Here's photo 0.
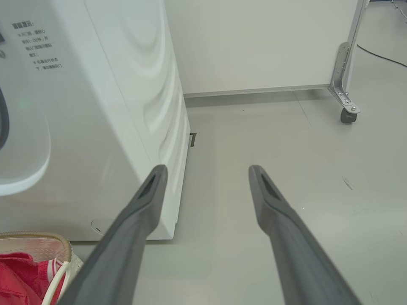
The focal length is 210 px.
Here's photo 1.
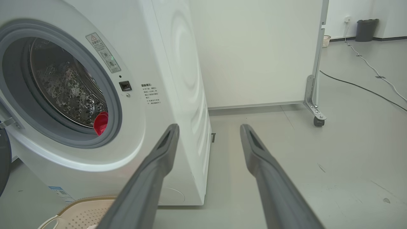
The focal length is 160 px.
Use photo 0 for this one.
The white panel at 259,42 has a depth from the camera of 69.0cm.
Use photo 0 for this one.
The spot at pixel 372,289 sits 36.5cm from the camera.
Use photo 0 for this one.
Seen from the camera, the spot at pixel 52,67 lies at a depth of 19.2cm.
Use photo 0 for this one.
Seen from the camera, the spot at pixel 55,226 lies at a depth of 41.3cm.
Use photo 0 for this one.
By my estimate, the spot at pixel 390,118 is 69.9cm from the camera.
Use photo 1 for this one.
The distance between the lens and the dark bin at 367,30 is 195.6cm.
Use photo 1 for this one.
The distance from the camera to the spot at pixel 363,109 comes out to 82.4cm.
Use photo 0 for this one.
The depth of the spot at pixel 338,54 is 69.7cm.
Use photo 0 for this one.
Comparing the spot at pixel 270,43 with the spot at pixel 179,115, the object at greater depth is the spot at pixel 270,43.
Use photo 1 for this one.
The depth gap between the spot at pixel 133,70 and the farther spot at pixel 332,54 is 143.4cm.
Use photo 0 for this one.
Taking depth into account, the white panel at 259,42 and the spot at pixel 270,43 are 3.6cm apart.
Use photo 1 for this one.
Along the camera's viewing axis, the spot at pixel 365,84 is 106.2cm out.
